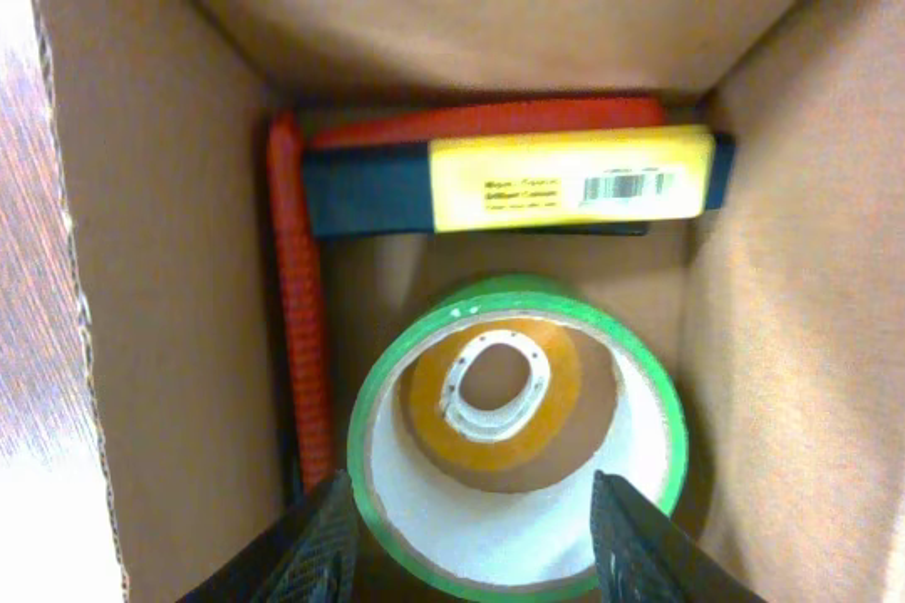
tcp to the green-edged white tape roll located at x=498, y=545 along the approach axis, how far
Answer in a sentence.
The forward distance from the fingertips along the gripper's pointing direction to the green-edged white tape roll located at x=498, y=545 is 5.2 centimetres.
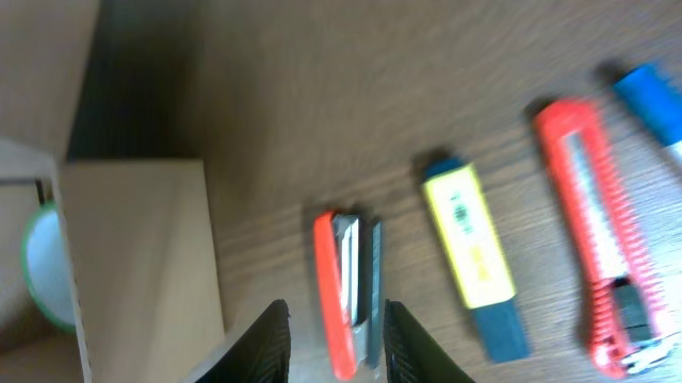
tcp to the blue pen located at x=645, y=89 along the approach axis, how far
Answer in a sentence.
The forward distance from the fingertips along the gripper's pointing direction to the blue pen located at x=645, y=89 is 9.3 centimetres.
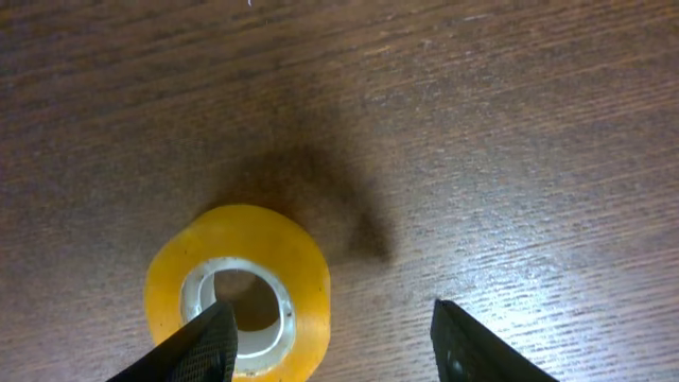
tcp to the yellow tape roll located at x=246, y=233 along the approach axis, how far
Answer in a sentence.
The forward distance from the fingertips along the gripper's pointing direction to the yellow tape roll located at x=246, y=233 is 0.7 centimetres.
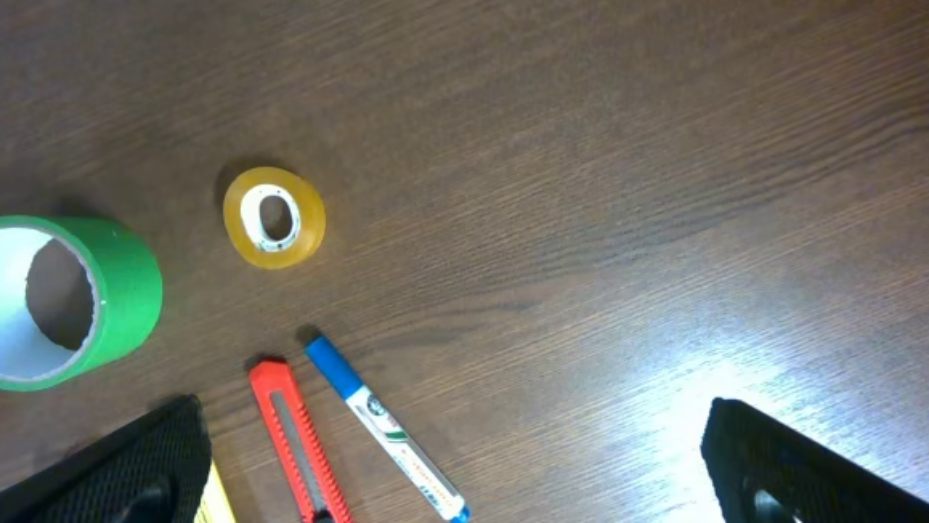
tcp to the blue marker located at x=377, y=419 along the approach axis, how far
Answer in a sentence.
The forward distance from the fingertips along the gripper's pointing direction to the blue marker located at x=377, y=419 is 15.6 centimetres.
